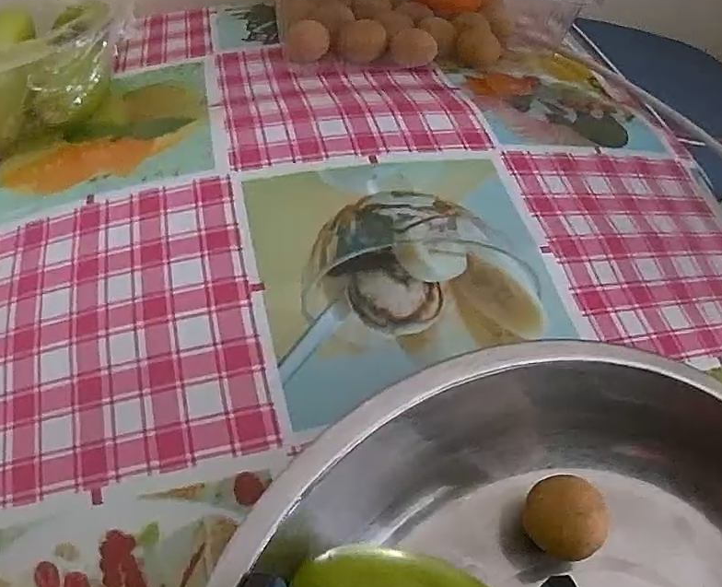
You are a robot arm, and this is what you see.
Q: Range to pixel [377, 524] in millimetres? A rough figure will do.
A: approximately 145 millimetres
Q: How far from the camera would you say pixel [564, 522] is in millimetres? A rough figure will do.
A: approximately 138 millimetres
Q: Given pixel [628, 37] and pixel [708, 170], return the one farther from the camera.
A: pixel [628, 37]
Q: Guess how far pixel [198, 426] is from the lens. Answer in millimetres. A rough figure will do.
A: approximately 166 millimetres
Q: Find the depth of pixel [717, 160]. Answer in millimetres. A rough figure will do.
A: approximately 301 millimetres
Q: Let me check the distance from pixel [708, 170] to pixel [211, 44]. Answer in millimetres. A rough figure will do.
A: approximately 301 millimetres
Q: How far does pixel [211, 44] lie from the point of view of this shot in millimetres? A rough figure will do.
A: approximately 311 millimetres
